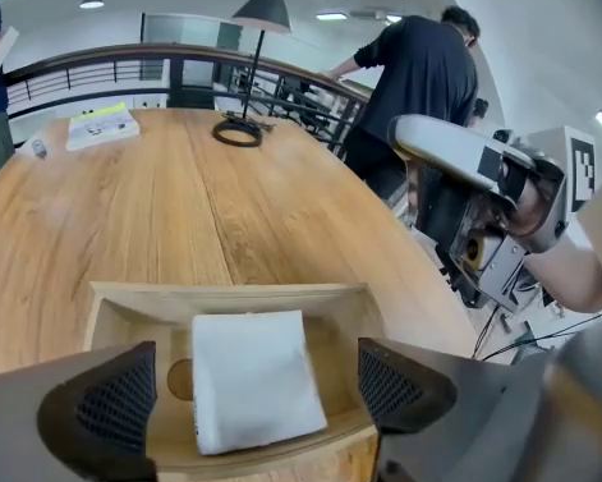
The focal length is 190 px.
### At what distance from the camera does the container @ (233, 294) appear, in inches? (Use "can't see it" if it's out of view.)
5.3

